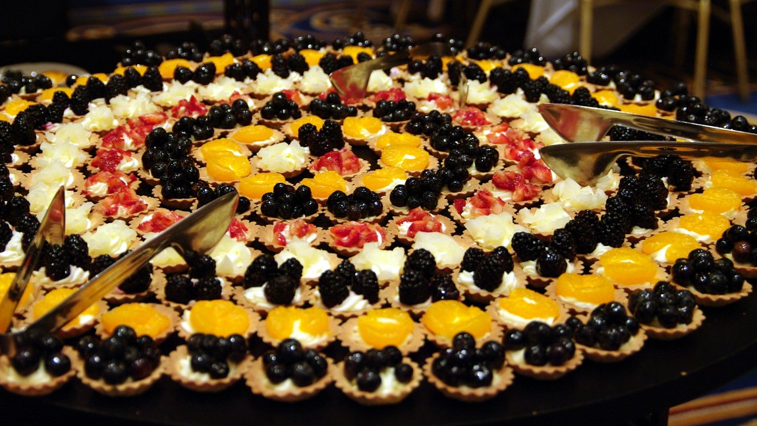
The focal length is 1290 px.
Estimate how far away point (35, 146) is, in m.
1.233
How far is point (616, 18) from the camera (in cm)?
270.4
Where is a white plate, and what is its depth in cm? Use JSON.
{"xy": [28, 71], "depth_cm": 192.8}
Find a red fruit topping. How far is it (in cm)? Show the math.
Location: (357, 235)
Endpoints: (332, 235), (384, 233)
Size in the image = sqrt((384 - 332)^2 + (235 - 233)^2) = 52 px
Actual size ≈ 4.4 cm
Depth = focal length * actual size / size in the image = 1290 * 4.4 / 52 = 109.2 cm
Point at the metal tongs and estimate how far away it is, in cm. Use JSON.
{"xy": [113, 275], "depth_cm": 95.4}
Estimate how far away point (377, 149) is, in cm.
125.0
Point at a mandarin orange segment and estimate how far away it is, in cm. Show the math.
Location: (456, 319)
Endpoints: (423, 316), (489, 324)
Size in the image = sqrt((489 - 423)^2 + (324 - 316)^2) = 66 px
Actual size ≈ 5.0 cm
Depth = focal length * actual size / size in the image = 1290 * 5.0 / 66 = 97.7 cm
